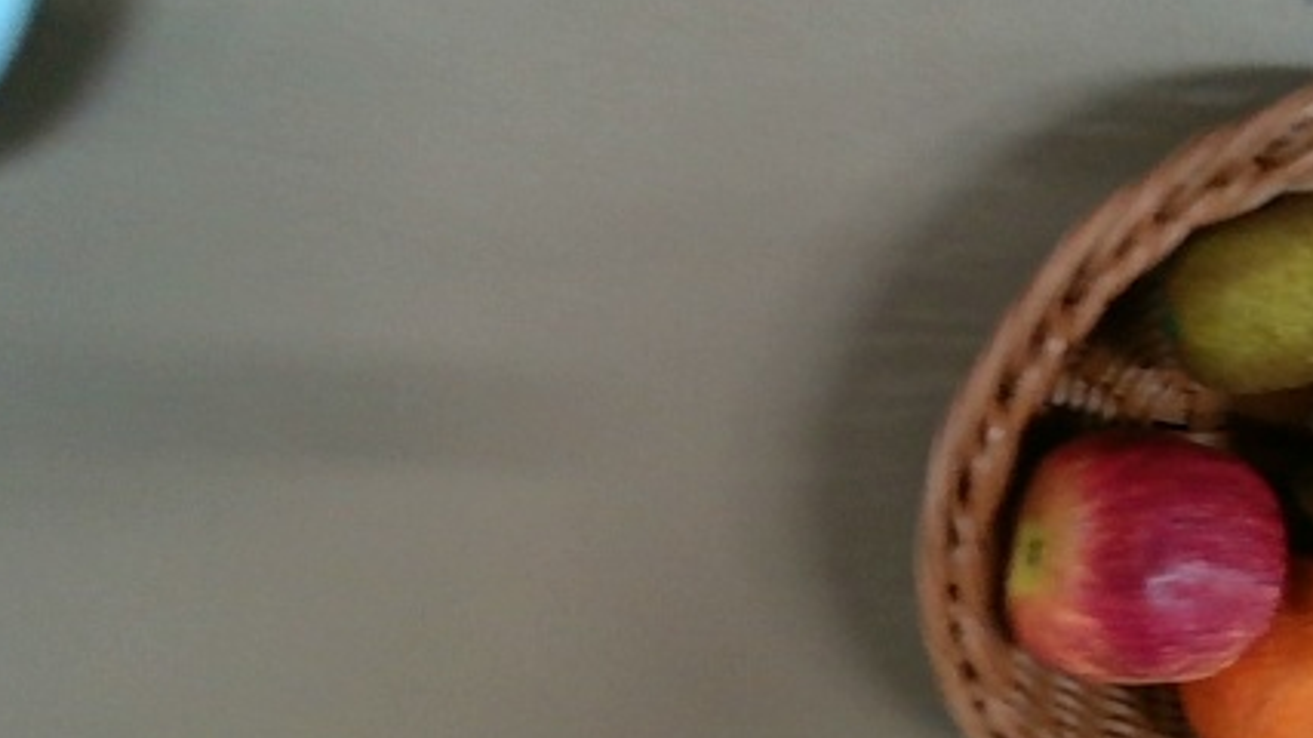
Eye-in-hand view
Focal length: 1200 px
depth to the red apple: 298 mm
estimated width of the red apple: 70 mm
